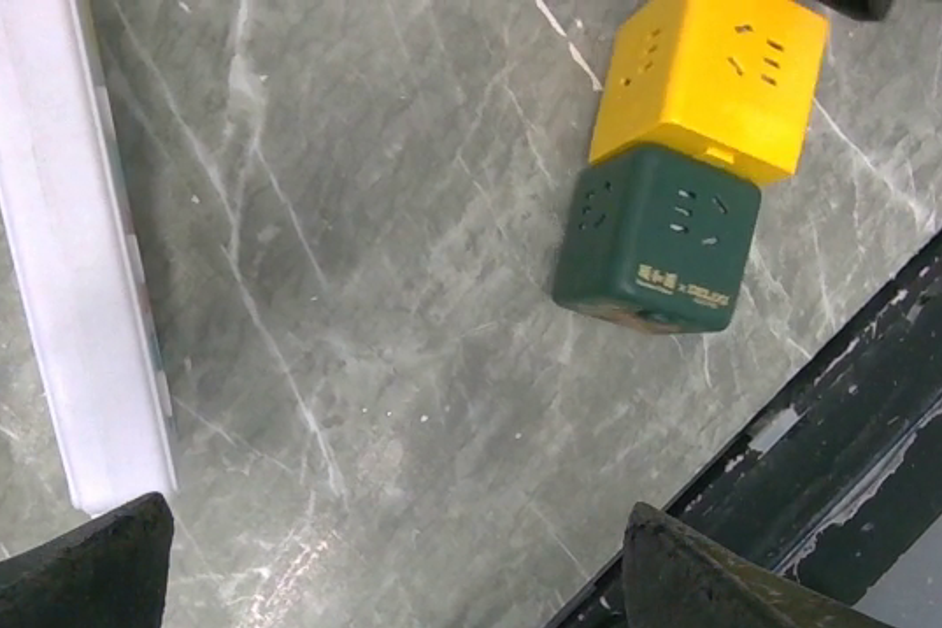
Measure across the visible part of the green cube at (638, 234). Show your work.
True size ≈ 7.1 cm
Opposite edges: (568, 217), (745, 262)
Size in the image = √((745 - 568)² + (262 - 217)²) = 183 px
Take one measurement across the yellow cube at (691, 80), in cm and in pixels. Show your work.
True size ≈ 7.5 cm
Opposite edges: (609, 70), (811, 97)
Size in the image = √((811 - 609)² + (97 - 70)²) = 204 px
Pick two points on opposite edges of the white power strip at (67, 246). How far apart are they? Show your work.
True size ≈ 3.2 cm
Opposite edges: (14, 259), (131, 231)
Size in the image = √((131 - 14)² + (259 - 231)²) = 120 px
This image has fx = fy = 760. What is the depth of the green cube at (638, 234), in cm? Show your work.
Distance from the camera = focal length · true size / size in the image = 760 · 7.1 / 183 = 29.5 cm
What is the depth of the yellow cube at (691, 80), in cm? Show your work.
Distance from the camera = focal length · true size / size in the image = 760 · 7.5 / 204 = 27.9 cm
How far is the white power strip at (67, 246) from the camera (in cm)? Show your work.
Distance from the camera = focal length · true size / size in the image = 760 · 3.2 / 120 = 20.3 cm
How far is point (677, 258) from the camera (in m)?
0.28
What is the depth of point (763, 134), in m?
0.27
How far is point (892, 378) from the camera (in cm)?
38.4
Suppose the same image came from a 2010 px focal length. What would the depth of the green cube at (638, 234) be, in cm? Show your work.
Distance from the camera = focal length · true size / size in the image = 2010 · 7.1 / 183 = 78.0 cm
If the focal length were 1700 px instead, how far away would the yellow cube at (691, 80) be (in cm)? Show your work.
Distance from the camera = focal length · true size / size in the image = 1700 · 7.5 / 204 = 62.5 cm
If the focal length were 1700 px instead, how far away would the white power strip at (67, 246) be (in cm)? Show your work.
Distance from the camera = focal length · true size / size in the image = 1700 · 3.2 / 120 = 45.3 cm
